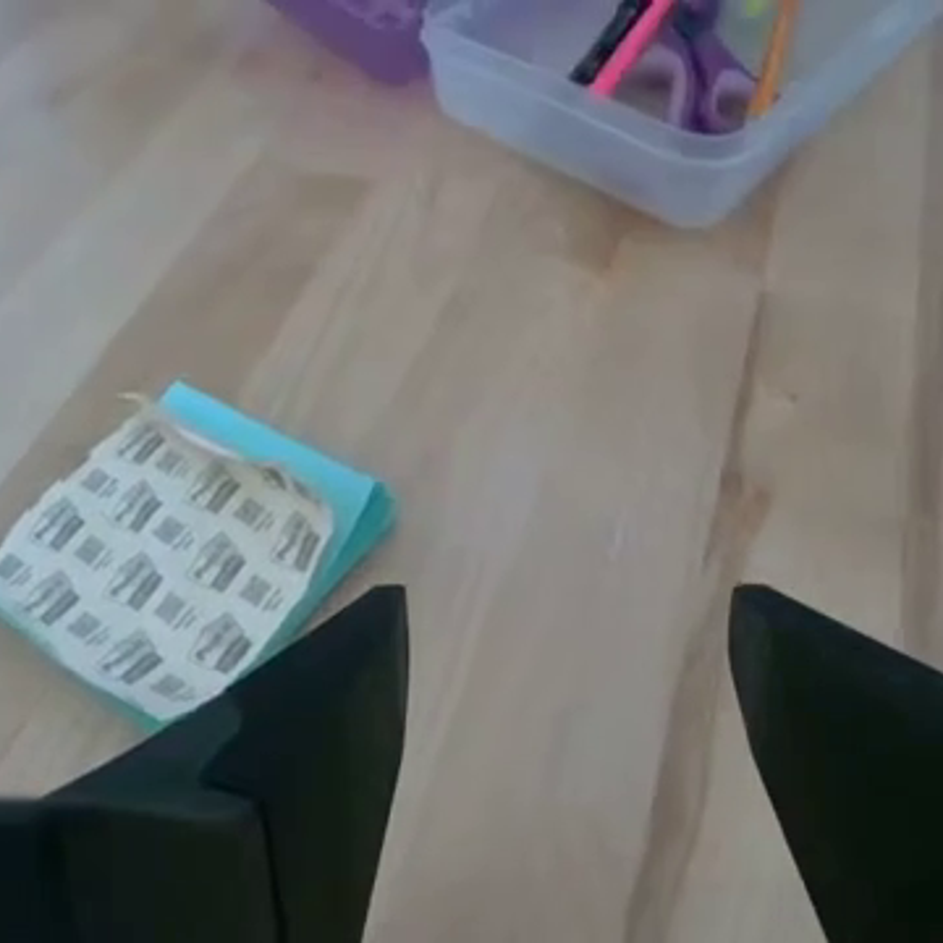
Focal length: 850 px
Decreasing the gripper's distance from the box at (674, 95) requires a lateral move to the right.
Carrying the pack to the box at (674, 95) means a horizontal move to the right in the frame.
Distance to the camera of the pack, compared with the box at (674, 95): closer.
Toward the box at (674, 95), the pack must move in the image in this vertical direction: up.
